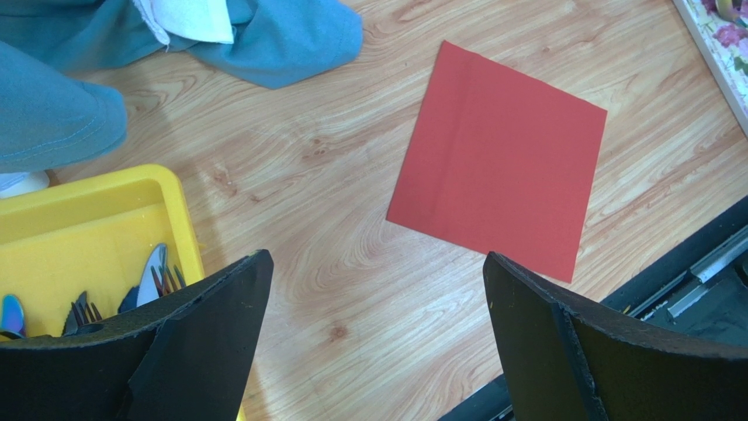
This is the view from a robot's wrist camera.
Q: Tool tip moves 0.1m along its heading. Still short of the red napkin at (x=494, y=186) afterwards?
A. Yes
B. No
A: A
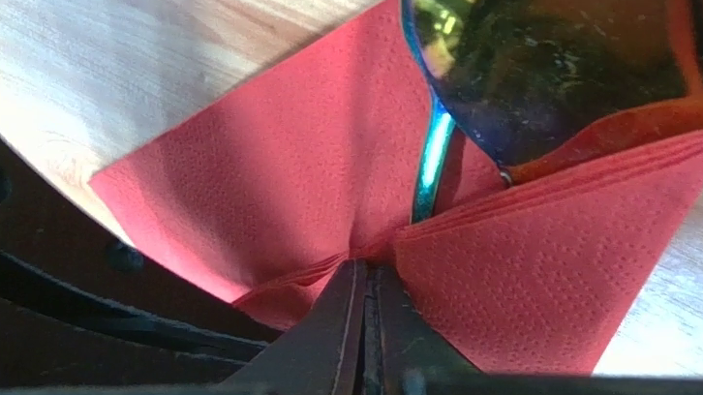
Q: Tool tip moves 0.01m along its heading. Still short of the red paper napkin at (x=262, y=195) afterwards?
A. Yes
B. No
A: A
